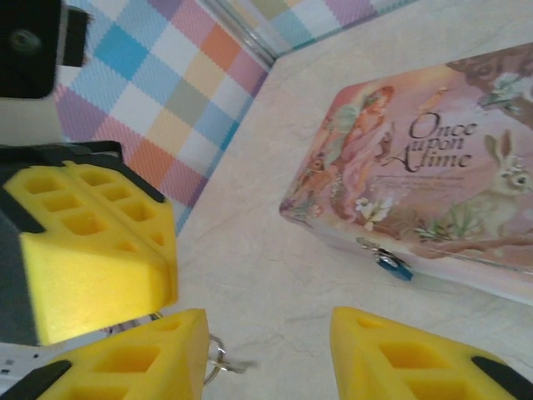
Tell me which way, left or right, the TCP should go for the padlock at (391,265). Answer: That's right.
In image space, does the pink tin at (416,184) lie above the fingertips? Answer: Yes.
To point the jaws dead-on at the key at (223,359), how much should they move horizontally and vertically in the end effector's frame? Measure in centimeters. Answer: To center the key at (223,359) on the tool axis, the gripper moves 5.6 centimeters left and 31.7 centimeters down.
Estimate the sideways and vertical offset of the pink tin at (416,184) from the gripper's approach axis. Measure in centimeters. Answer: It's 11.9 centimeters right and 2.9 centimeters down.
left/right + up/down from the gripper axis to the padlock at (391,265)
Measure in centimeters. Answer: It's 11.1 centimeters right and 10.4 centimeters down in the gripper's frame.
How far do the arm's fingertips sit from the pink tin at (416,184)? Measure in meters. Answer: The pink tin at (416,184) is 0.209 meters away.
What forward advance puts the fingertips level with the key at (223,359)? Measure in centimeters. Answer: Something like 23.5 centimeters.
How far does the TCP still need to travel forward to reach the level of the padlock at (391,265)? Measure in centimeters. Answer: The padlock at (391,265) is 16.4 centimeters ahead.
